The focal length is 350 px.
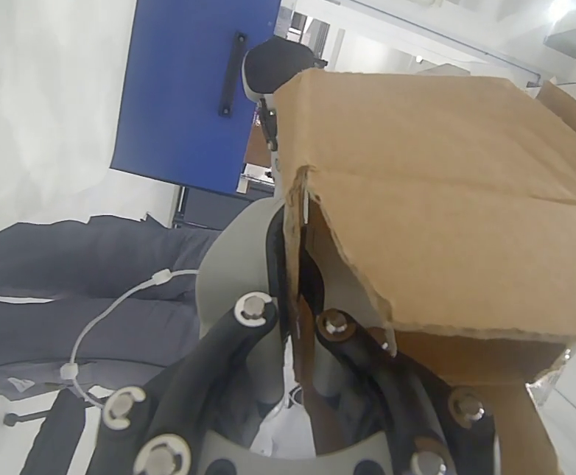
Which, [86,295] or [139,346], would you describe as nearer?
[139,346]

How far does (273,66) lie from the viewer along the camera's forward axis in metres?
0.269

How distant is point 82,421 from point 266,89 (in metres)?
1.574

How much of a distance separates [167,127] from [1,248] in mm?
561

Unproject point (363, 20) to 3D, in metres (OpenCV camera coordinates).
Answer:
(1.378, -3.973, 6.278)

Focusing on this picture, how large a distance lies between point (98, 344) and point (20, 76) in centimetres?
55.6

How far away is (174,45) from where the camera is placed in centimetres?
57.3

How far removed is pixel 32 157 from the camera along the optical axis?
12.78 inches

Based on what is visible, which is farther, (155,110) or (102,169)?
(155,110)

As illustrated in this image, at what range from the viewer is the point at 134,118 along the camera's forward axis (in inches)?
23.21

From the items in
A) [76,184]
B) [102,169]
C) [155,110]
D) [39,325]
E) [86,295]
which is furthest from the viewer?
[86,295]

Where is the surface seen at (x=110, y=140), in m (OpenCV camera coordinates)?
(-0.252, -0.138, 0.500)

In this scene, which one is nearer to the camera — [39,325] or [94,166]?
[94,166]

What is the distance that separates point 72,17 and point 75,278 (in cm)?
65.3

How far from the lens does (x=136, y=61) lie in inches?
22.21

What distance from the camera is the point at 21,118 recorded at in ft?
0.969

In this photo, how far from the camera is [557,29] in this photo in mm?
5083

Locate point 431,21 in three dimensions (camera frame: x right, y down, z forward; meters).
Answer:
(2.581, -3.893, 6.119)

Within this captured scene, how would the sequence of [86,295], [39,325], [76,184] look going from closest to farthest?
[76,184] → [39,325] → [86,295]

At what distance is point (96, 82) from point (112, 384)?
58.0 centimetres

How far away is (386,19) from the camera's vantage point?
6.099m

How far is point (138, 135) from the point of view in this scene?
1.958 feet

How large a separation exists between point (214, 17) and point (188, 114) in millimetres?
163
